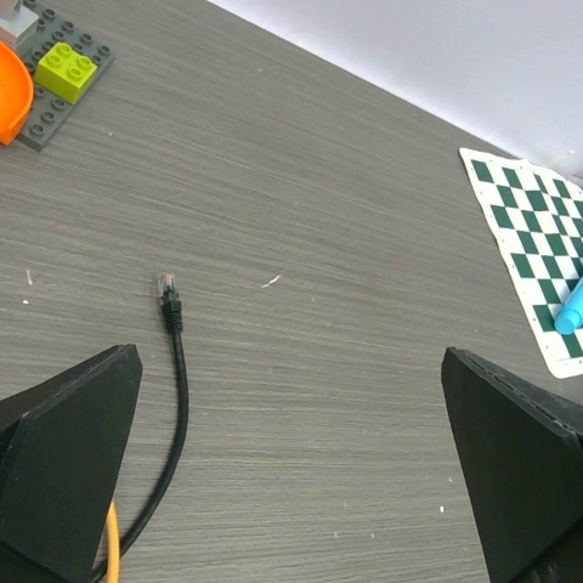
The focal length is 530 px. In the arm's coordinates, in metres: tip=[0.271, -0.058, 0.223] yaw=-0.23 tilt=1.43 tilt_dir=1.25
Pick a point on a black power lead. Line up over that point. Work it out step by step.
Black power lead: pixel (168, 288)
Spot straight below the gripper: (97, 482)
Gap right in the picture ≈ 0.021 m
Gap up in the picture ≈ 0.132 m
Picture right, in the arm's axes = (cos(yaw), sin(yaw)) = (cos(-0.23), sin(-0.23)) = (0.974, -0.228)
Picture up, in the arm's axes = (-sin(yaw), cos(yaw)) = (0.228, 0.974)
Move = gap right × picture right + gap up × picture up = 0.021 × (0.974, -0.228) + 0.132 × (0.228, 0.974) = (0.051, 0.124) m
New position = tip + move = (0.271, -0.058) + (0.051, 0.124) = (0.322, 0.066) m
Distance to move = √(0.051² + 0.124²) = 0.134 m
Lined up already (within 0.02 m)? 0.134 ≥ 0.02, so no
